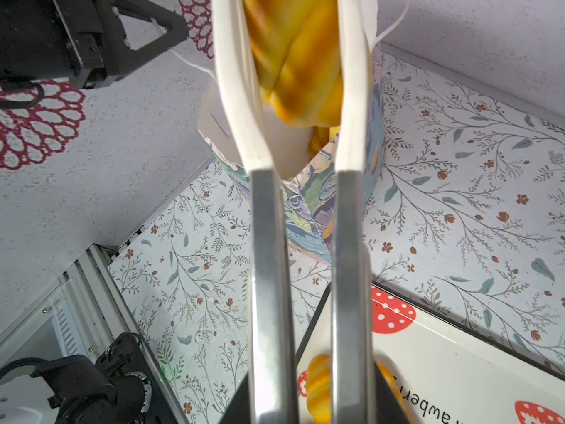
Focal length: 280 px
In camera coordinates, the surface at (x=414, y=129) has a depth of 49 centimeters.
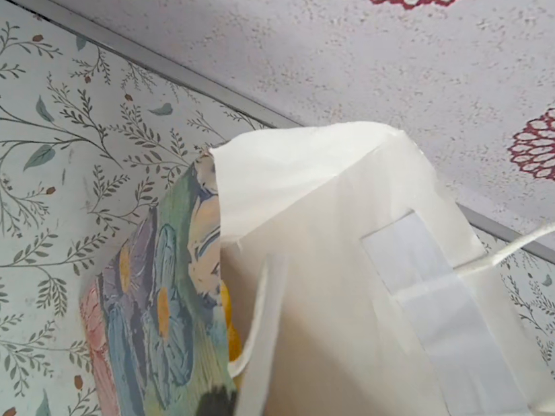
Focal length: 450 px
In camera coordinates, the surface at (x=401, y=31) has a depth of 46 centimeters.
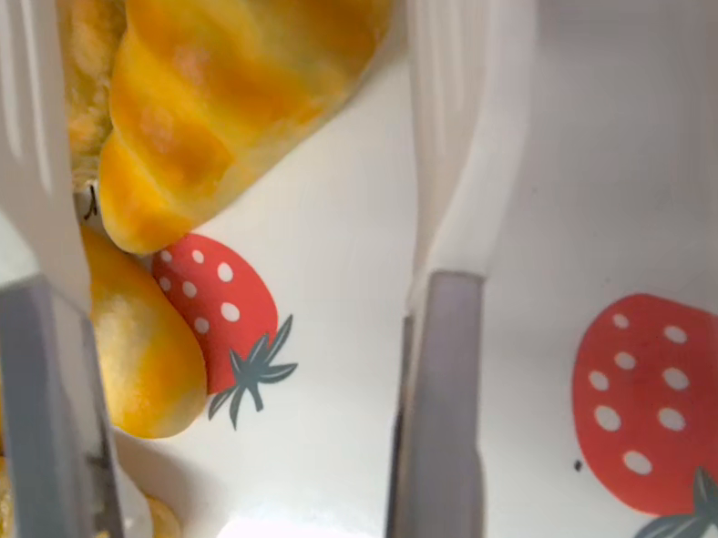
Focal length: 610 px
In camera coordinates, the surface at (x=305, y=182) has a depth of 20 centimeters.
